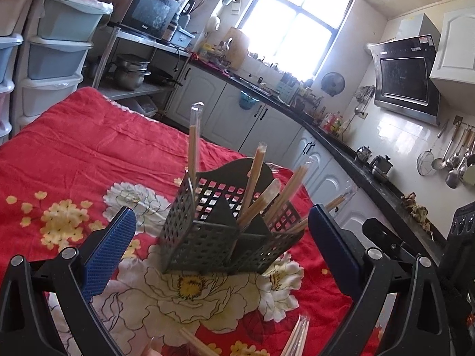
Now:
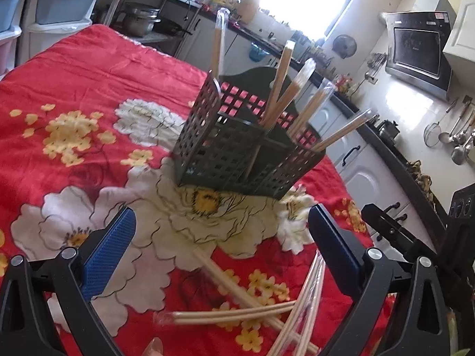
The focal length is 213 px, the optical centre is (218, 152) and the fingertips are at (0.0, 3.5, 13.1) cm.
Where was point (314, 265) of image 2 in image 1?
[296, 328]
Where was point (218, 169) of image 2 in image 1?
[200, 258]
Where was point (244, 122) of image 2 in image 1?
[219, 225]
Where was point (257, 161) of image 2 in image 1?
[236, 250]
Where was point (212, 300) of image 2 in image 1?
out of view
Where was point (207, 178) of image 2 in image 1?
[191, 265]
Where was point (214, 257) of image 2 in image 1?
[198, 334]
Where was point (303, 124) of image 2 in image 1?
[284, 203]
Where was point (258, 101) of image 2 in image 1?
[237, 190]
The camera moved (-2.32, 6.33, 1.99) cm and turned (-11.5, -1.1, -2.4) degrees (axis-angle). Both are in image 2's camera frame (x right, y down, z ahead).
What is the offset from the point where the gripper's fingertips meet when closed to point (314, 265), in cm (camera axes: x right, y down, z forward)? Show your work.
Same point in image 1: (296, 328)
Lens distortion: too large to triangulate
Depth by eye: about 24.2 cm
Right of the camera: about 13.2 cm
Down from the camera: about 15.7 cm
From the fingertips = (right, down, depth) - fingertips = (13.2, 15.7, 24.2) - (0.0, 3.5, 13.1) = (13.2, 12.2, 11.1) cm
Is that point where the fingertips would close? no
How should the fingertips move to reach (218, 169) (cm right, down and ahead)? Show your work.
Same point in image 1: (200, 258)
Lens distortion: too large to triangulate
Depth by eye: about 24.9 cm
Right of the camera = (x - centre x) * depth / focal length = (218 - 218) * 24.9 / 213 = 0.0 cm
Down from the camera = (y - centre y) * depth / focal length = (169 - 152) * 24.9 / 213 = 2.0 cm
From the fingertips = (right, down, depth) - fingertips = (0.0, 2.0, 24.9) - (0.0, 3.5, 13.1) = (0.0, -1.5, 11.8) cm
Is that point where the fingertips would close? no
